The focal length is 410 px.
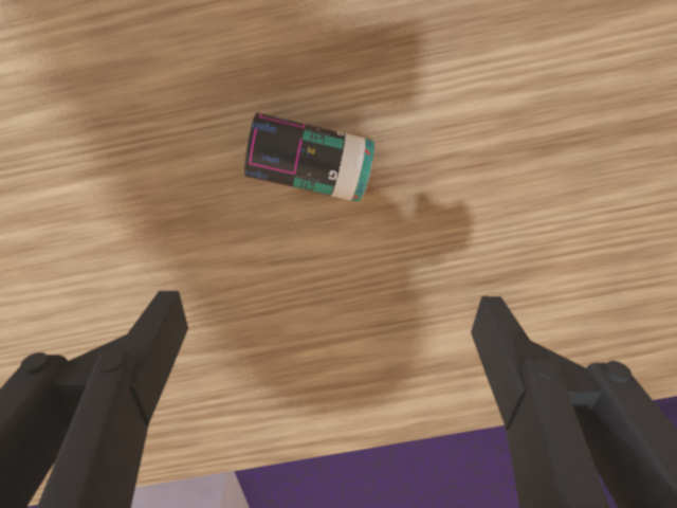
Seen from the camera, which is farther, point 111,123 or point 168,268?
point 168,268

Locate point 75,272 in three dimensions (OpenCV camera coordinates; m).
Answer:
(-0.162, 0.011, 0.254)

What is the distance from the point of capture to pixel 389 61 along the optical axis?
0.214m

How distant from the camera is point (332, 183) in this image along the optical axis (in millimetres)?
206

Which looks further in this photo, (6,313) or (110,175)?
(6,313)

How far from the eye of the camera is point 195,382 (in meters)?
0.292

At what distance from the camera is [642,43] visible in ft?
0.705

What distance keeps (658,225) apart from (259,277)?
0.824 ft

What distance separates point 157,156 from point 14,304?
14.0 cm

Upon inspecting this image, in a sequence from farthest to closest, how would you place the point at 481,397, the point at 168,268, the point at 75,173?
the point at 481,397 > the point at 168,268 > the point at 75,173

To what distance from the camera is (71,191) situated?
0.234 meters

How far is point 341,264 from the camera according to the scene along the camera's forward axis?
25.9cm

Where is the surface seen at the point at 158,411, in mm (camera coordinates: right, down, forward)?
(-131, 114, 301)

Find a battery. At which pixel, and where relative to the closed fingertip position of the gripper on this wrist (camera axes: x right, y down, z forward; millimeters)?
(308, 157), offset (-12, -62, 89)

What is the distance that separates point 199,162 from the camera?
0.230 m

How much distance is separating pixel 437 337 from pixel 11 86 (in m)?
0.285

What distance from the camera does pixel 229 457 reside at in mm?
323

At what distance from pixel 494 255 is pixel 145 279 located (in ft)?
0.721
